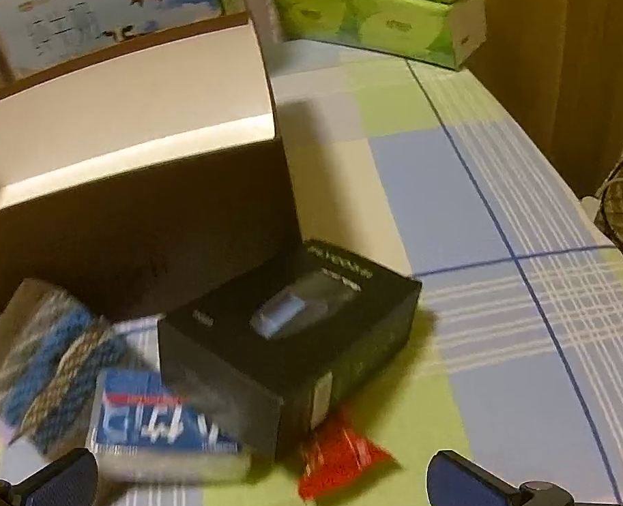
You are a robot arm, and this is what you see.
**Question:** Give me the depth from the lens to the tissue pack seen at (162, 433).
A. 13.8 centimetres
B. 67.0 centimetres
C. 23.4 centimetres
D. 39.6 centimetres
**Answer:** C.

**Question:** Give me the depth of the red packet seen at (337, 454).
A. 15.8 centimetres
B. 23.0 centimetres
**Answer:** B.

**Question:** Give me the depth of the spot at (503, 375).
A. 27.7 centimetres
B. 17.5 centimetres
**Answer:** A.

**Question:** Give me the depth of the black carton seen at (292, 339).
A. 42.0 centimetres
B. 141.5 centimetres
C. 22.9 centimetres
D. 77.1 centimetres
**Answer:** C.

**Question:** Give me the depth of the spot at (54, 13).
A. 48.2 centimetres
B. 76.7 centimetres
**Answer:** A.

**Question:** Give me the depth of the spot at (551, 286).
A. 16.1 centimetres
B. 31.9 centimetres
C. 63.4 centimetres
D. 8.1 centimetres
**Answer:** B.

